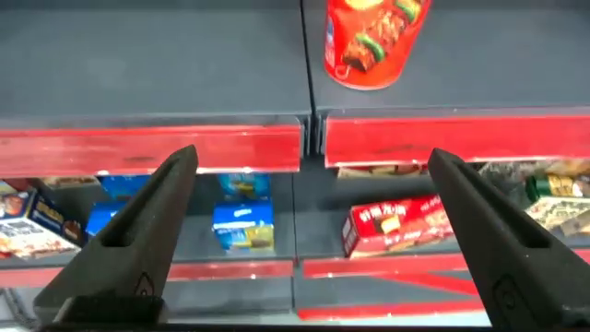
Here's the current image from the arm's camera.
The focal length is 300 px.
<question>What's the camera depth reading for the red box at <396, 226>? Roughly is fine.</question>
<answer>around 49 cm</answer>
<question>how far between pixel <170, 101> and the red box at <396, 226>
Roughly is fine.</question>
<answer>around 40 cm</answer>
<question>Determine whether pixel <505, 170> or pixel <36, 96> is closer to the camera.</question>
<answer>pixel <36, 96></answer>
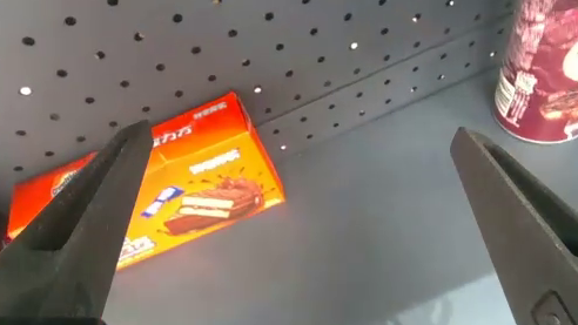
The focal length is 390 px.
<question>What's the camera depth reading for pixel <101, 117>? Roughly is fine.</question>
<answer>around 25 cm</answer>
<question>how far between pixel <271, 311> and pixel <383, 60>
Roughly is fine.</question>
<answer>around 21 cm</answer>
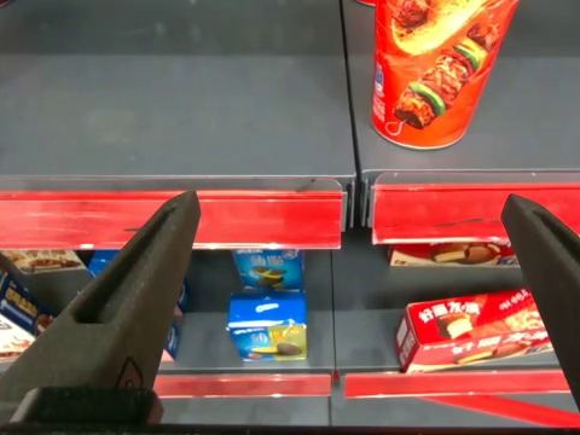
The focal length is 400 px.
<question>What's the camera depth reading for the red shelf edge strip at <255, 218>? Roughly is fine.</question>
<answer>around 25 cm</answer>
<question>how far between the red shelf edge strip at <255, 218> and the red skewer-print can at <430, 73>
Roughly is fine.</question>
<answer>around 13 cm</answer>
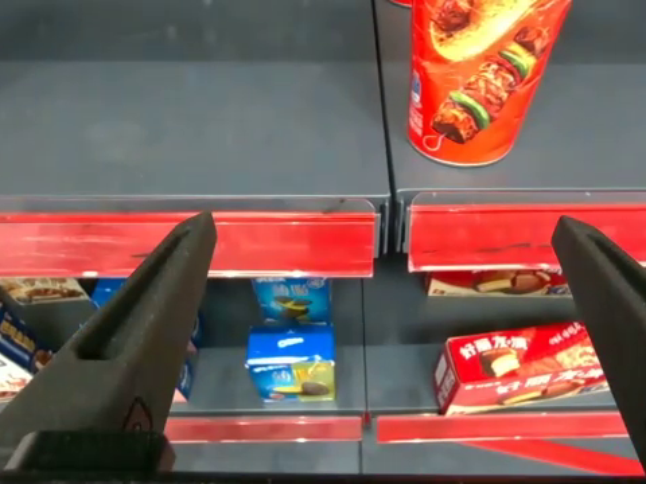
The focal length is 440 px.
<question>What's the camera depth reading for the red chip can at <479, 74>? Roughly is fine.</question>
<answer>around 21 cm</answer>
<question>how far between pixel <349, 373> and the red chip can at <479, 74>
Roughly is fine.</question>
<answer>around 46 cm</answer>
